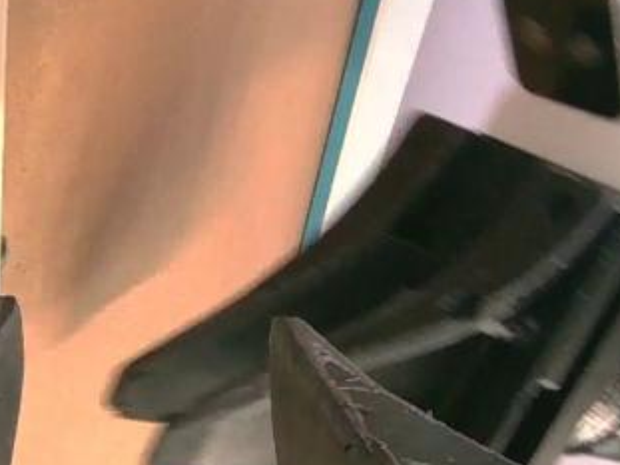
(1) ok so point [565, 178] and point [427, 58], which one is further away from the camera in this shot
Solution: Point [427, 58]
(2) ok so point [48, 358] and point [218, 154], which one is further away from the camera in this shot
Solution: Point [218, 154]
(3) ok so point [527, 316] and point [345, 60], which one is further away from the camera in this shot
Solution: Point [345, 60]
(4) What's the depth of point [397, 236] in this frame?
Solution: 22.8 cm
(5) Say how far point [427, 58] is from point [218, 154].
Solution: 55.8 cm
